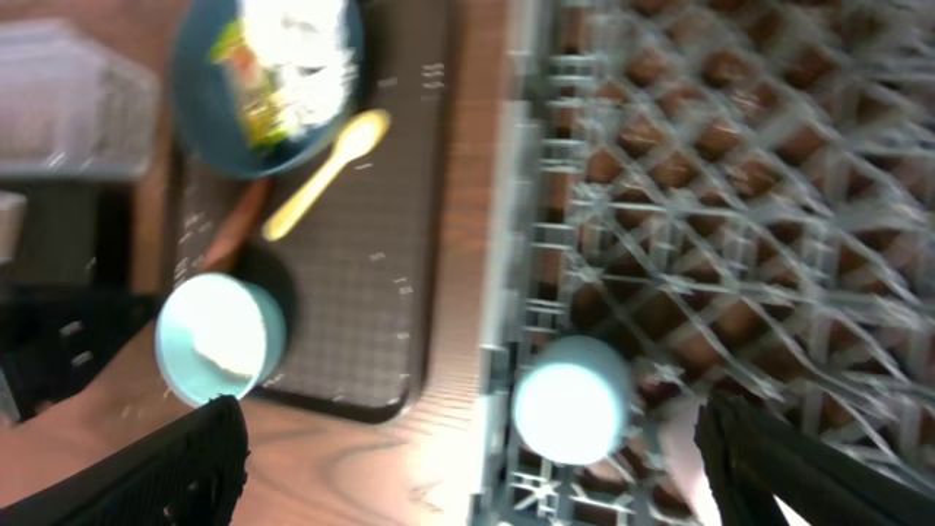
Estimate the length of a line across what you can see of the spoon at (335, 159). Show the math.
Real size ~ 16.6 cm
Endpoints: (263, 232), (384, 111)
Size in the image = sqrt((384 - 263)**2 + (232 - 111)**2) = 171 px
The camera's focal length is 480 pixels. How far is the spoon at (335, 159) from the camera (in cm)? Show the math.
Depth = focal length * real size / size in the image = 480 * 16.6 / 171 = 46.6 cm
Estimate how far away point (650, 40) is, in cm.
35.6
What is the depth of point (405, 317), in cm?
42.5
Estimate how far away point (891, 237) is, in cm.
31.2
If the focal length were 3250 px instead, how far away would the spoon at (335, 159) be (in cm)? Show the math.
Depth = focal length * real size / size in the image = 3250 * 16.6 / 171 = 315.5 cm
